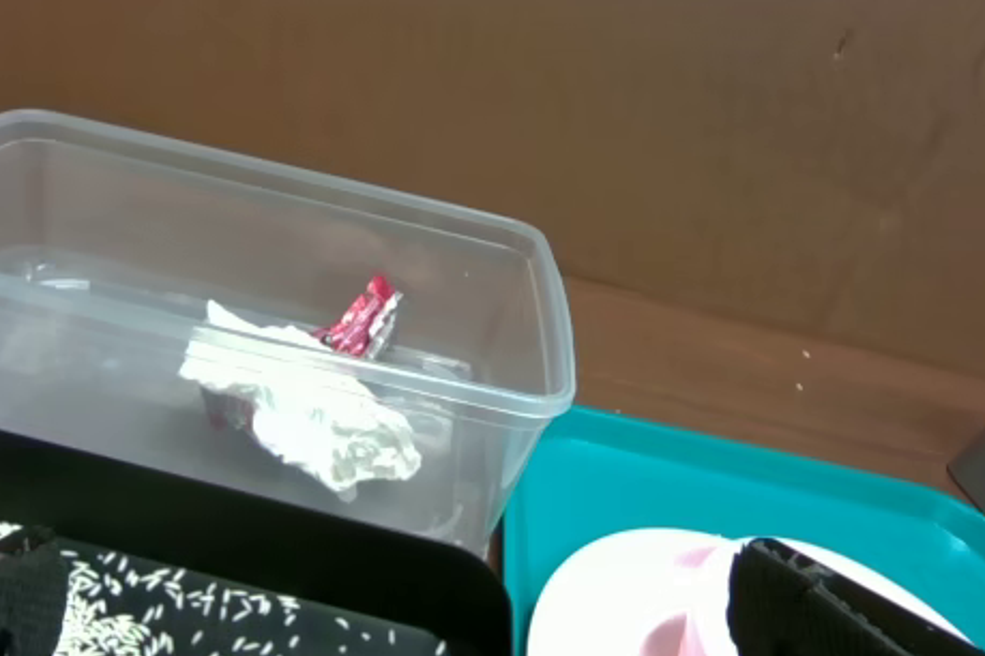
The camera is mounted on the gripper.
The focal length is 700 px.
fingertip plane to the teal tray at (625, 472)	24.6cm
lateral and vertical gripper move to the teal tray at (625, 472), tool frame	Right by 12.7cm, down by 17.8cm
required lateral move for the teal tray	Right
